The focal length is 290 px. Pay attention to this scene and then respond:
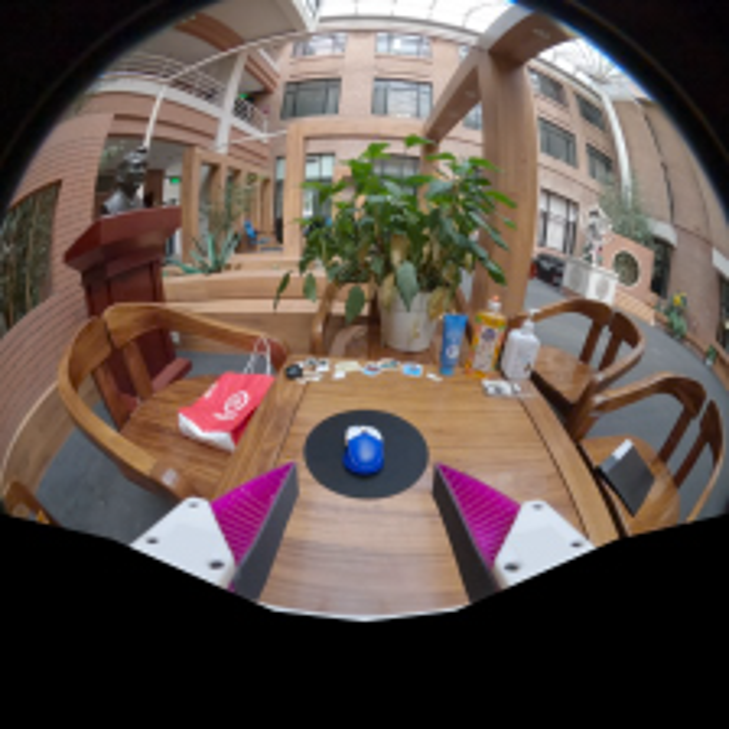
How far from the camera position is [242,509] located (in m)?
0.103

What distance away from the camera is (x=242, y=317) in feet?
5.655

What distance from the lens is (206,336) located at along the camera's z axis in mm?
894

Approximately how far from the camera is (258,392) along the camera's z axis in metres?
0.795

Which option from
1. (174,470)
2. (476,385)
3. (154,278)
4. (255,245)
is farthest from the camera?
(255,245)

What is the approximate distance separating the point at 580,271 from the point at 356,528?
632.6cm

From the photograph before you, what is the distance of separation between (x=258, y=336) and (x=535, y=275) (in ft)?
22.200

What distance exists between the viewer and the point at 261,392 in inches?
31.06

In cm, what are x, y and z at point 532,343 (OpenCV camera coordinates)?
(43.6, -5.3, 65.1)

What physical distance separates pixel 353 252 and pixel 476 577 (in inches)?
42.98

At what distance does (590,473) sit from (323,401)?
82.5 centimetres

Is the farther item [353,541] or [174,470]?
[174,470]

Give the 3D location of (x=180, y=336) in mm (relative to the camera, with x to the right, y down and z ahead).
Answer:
(-1455, -212, 1902)

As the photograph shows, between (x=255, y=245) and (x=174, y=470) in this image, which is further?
(x=255, y=245)

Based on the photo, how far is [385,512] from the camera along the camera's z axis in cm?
36.7

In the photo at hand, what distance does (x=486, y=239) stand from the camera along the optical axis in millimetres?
1594

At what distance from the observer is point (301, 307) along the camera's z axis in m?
1.772

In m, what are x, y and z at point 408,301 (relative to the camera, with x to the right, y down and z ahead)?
(0.141, -0.203, 0.903)

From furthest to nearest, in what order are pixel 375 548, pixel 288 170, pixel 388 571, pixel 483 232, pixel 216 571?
pixel 288 170 > pixel 483 232 > pixel 375 548 > pixel 388 571 > pixel 216 571

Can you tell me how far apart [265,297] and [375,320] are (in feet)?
3.681

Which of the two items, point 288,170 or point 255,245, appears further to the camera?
point 255,245

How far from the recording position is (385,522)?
352 millimetres

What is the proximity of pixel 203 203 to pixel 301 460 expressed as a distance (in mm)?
6366
